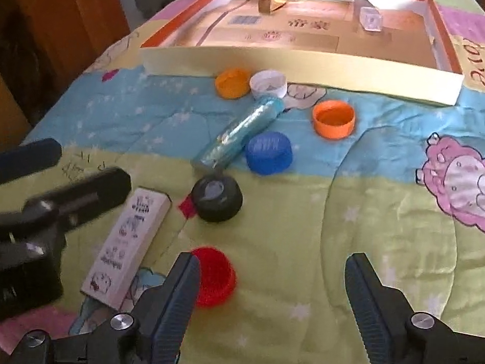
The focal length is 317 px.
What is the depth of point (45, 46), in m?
0.279
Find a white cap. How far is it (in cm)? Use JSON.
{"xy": [269, 83], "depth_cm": 25.2}
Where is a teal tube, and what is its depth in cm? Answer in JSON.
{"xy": [240, 133], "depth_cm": 21.4}
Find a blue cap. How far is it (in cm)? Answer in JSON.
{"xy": [269, 152], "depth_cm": 19.6}
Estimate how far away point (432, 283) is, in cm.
14.4
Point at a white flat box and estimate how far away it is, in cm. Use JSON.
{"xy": [128, 247], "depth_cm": 16.4}
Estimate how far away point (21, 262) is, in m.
0.066
